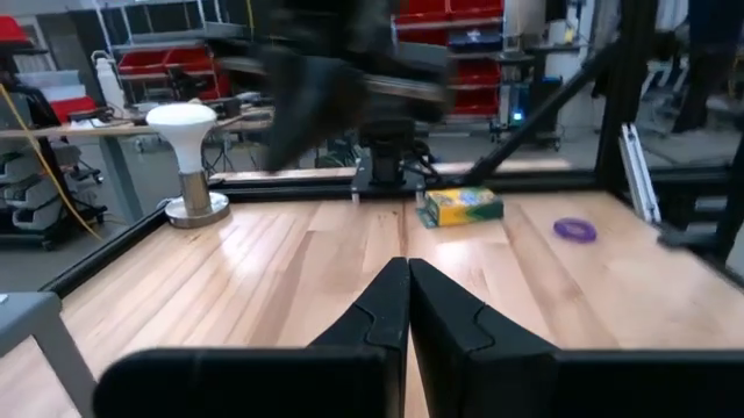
Let me know the length of the box near (456,207).
A: 0.121 m
B: 0.185 m
A
Camera distance of the box near (456,207)?
A: 0.121 m
B: 0.325 m
C: 0.531 m
D: 0.198 m
C
